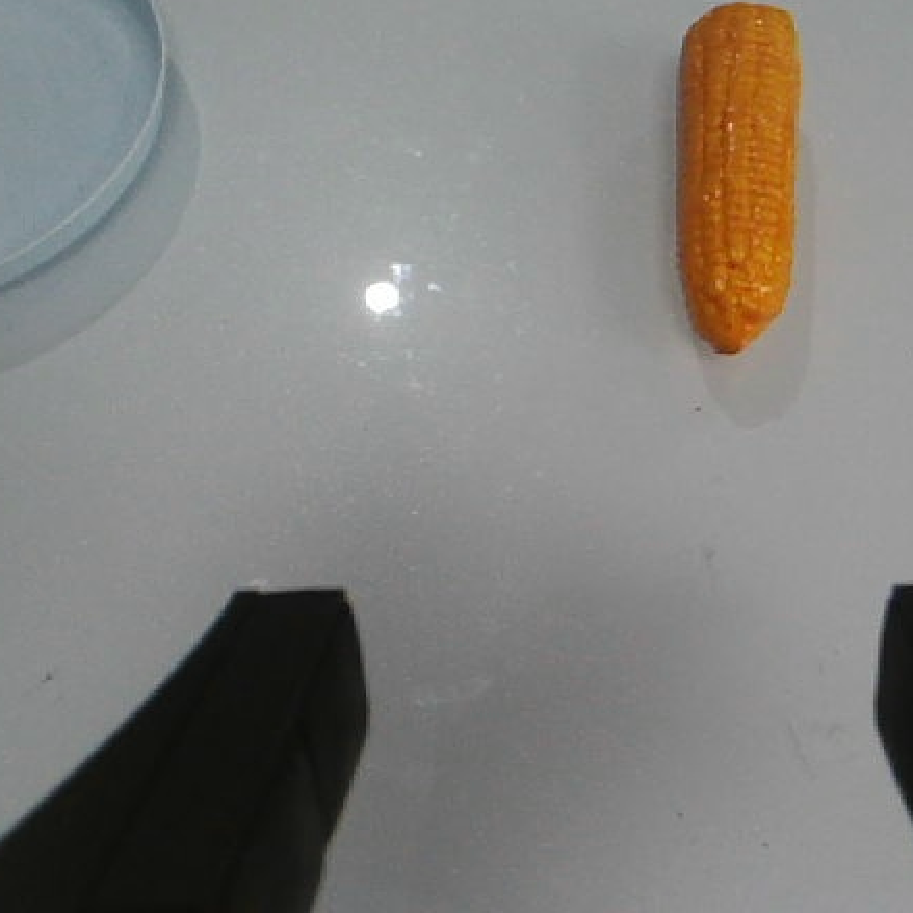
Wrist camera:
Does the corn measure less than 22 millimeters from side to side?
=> No.
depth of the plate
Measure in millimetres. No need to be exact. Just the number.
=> 410
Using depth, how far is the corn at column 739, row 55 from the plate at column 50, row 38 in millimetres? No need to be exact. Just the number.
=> 272
